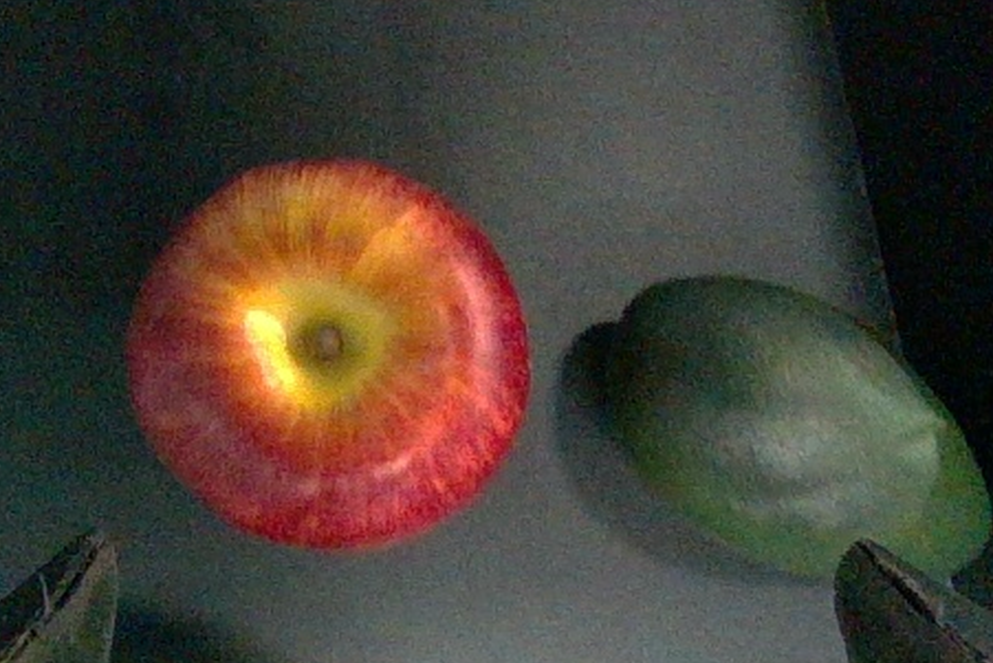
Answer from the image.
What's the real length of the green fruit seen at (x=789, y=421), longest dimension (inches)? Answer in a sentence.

I'd say 3.6in.

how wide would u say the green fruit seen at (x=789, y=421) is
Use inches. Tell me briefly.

Roughly 2.2in.

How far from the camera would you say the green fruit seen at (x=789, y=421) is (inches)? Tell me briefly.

7.1in, roughly.

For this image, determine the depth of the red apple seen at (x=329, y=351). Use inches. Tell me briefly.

Looks like 6.2in.

